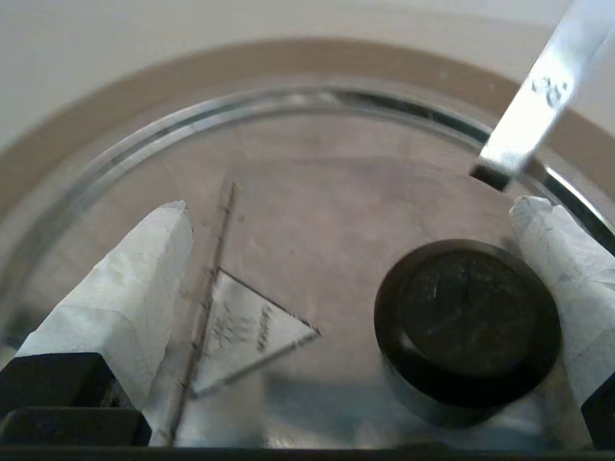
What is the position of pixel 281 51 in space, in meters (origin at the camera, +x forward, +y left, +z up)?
(0.218, 0.013, 0.093)

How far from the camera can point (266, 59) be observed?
0.214m

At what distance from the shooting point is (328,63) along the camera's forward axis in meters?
0.216

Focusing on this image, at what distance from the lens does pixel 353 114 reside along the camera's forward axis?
19.8cm

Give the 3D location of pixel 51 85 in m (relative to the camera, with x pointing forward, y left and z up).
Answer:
(0.230, 0.140, 0.080)

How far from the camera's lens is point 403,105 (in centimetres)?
19.9

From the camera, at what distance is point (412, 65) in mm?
218

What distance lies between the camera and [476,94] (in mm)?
207

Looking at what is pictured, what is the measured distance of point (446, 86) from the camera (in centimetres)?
21.1

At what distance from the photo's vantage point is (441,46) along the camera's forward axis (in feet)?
0.822

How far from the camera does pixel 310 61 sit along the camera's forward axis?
218 millimetres

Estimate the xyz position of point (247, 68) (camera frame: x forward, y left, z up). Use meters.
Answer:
(0.210, 0.030, 0.081)
